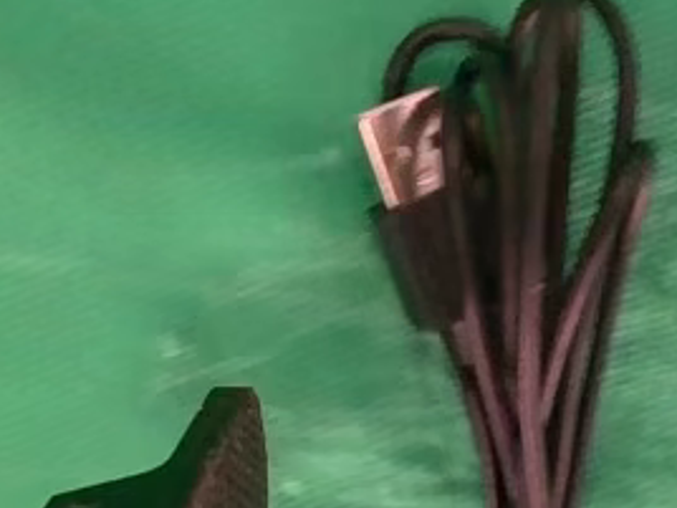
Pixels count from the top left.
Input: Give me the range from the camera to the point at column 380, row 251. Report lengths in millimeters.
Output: 150 mm
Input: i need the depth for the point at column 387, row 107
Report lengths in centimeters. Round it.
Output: 14 cm
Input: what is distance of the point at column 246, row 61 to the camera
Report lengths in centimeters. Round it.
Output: 15 cm
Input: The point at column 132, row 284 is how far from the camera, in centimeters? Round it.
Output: 15 cm
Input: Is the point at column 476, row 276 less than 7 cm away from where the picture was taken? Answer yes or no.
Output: no
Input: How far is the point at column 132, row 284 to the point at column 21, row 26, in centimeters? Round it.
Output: 3 cm
